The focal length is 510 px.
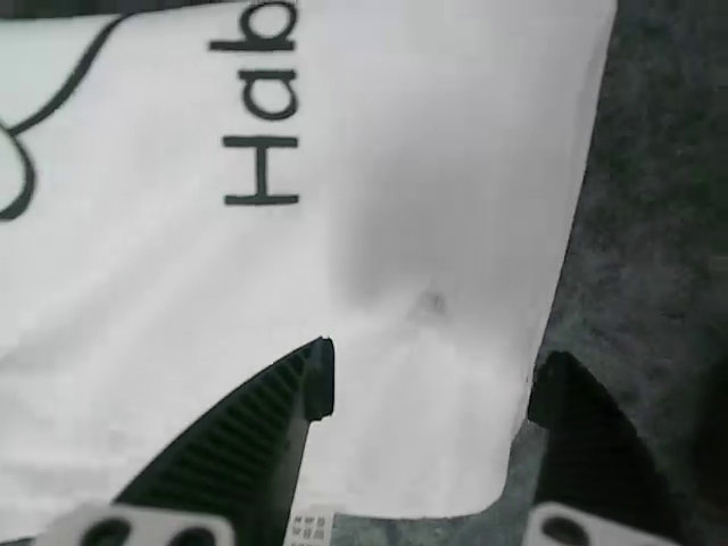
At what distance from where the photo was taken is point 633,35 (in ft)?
0.504

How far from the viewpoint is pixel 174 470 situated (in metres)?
0.086

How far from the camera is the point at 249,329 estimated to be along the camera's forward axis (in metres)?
0.175

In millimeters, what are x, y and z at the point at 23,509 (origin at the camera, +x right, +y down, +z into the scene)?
(-135, 91, 195)

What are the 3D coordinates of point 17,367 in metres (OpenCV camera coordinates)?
(-0.126, 0.033, 0.181)

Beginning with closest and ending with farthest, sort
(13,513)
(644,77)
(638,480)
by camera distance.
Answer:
(638,480) → (644,77) → (13,513)

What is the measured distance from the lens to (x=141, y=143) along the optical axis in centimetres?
16.3

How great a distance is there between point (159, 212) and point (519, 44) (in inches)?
4.88

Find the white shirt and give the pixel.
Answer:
[375, 229]

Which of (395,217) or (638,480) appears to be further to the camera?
(395,217)

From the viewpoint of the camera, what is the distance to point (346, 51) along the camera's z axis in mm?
155

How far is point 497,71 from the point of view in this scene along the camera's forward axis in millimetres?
155

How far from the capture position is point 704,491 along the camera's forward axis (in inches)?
6.65

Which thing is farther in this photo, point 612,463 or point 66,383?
point 66,383

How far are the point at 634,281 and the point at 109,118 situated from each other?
177mm

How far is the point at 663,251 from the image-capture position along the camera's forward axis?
16.8 cm

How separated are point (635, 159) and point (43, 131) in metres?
0.188

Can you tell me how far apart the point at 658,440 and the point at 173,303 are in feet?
0.579
